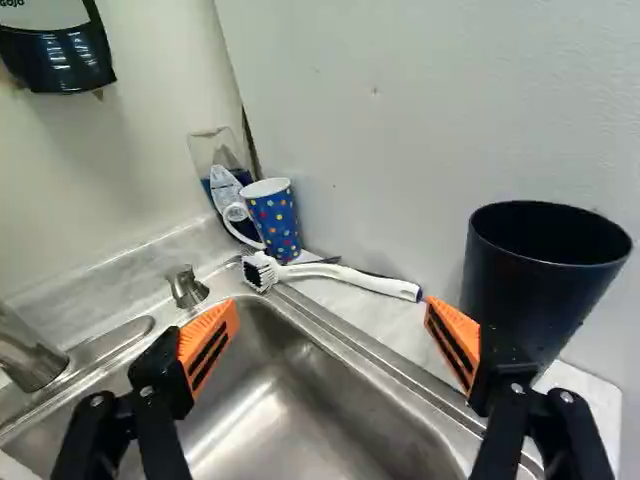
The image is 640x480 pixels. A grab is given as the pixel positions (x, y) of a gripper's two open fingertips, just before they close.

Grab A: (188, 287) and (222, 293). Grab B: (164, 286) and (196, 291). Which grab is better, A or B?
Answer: B

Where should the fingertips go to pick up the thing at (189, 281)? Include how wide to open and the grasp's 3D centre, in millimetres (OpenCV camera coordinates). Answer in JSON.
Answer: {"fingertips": [[166, 292], [204, 278]], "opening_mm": 59, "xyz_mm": [-239, 59, 392]}

